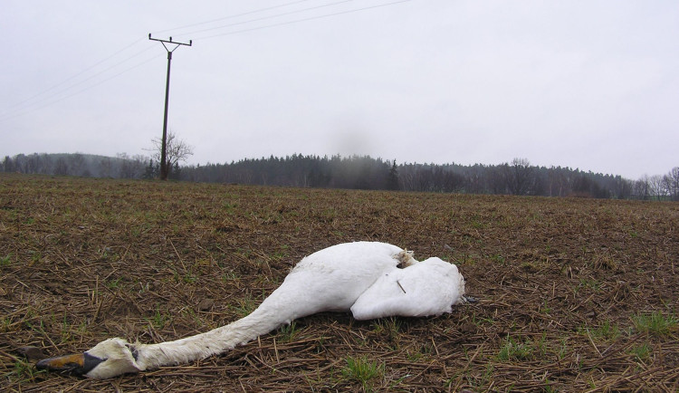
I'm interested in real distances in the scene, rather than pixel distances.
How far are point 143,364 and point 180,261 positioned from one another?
2.08 metres

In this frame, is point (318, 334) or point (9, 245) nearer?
point (318, 334)

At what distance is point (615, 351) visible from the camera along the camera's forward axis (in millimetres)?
2348

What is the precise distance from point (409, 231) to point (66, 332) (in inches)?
187

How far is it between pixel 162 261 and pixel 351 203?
725cm

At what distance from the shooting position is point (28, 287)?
317 cm

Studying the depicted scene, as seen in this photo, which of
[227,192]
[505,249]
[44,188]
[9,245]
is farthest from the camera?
[227,192]

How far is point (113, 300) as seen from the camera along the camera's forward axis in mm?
3021

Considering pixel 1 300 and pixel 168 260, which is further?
pixel 168 260

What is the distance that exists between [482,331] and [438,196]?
53.5ft

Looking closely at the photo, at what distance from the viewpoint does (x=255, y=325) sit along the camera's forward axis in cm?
252

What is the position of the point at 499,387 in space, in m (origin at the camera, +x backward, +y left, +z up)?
(-2.03, -0.89, -1.06)

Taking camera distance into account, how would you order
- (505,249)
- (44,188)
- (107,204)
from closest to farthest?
(505,249) < (107,204) < (44,188)

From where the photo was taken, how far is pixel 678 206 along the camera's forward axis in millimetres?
20125

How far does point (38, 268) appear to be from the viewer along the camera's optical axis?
11.6 feet

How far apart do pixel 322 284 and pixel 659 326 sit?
245 centimetres

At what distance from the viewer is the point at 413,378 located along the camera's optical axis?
208 cm

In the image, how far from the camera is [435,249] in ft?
16.5

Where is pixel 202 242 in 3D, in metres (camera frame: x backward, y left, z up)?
(-4.78, 1.79, -0.60)

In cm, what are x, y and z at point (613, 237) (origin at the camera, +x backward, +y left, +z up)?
(-573, -429, -65)

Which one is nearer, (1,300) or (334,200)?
(1,300)

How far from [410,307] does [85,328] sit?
2311 mm

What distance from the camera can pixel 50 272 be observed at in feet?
11.5
